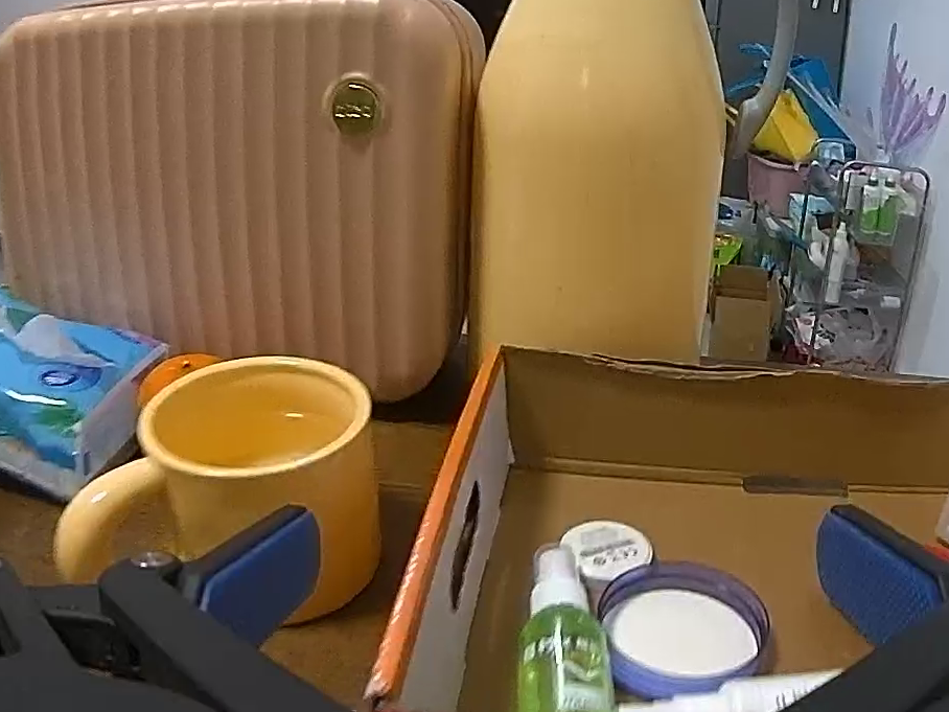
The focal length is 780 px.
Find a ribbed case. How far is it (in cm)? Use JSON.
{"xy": [187, 190], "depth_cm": 38.4}
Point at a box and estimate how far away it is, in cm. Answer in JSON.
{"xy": [727, 464], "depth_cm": 39.7}
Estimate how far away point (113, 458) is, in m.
0.345
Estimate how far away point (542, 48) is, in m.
0.371
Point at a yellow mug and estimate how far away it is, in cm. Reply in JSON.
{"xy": [239, 441], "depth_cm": 32.8}
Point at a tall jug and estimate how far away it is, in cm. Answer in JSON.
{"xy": [600, 115], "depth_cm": 37.2}
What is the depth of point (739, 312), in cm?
209.8
